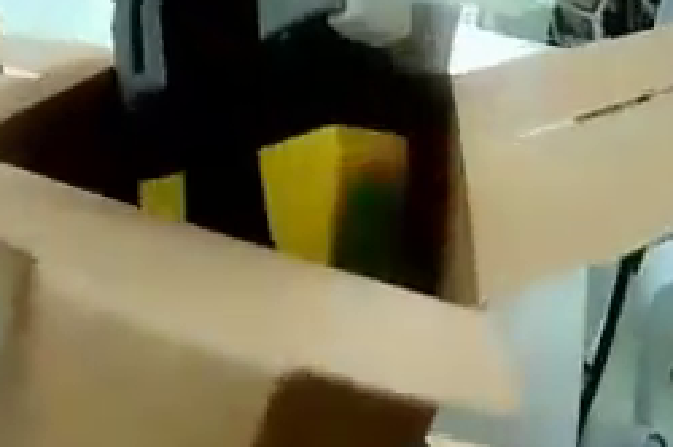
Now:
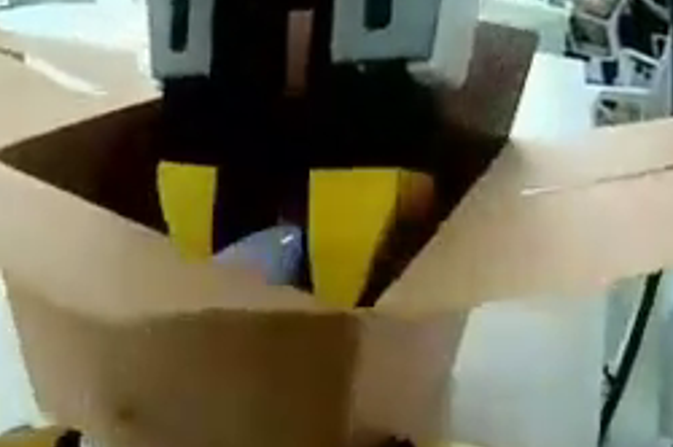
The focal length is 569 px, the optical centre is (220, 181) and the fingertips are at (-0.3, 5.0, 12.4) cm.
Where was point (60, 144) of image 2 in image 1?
[13, 127]
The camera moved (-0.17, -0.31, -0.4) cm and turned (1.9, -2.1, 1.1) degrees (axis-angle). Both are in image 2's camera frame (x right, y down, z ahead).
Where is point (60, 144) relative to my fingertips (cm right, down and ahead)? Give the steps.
Same point in image 1: (13, 127)
Lens distortion: too large to triangulate
Estimated depth ≈ 14.1 cm
Right of the camera ≈ -4.1 cm
Down from the camera ≈ -1.0 cm
Offset = (right, down, depth) - fingertips = (-4.1, -1.0, 14.1) - (-0.3, 5.0, 12.4) = (-3.8, -6.0, 1.7) cm
Between the fingers? no
